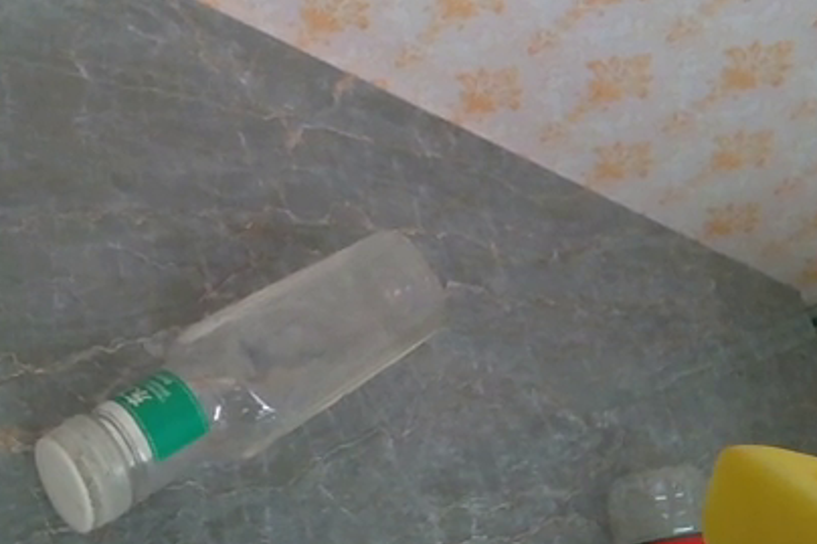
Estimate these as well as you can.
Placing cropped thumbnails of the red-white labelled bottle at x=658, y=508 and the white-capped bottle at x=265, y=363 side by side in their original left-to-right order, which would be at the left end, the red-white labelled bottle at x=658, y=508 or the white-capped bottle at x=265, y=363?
The white-capped bottle
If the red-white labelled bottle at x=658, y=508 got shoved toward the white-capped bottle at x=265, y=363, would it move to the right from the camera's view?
No
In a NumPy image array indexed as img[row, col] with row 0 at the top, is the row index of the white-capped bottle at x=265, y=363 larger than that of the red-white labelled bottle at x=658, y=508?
No
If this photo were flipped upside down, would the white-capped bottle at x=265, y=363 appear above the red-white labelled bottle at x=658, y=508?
No
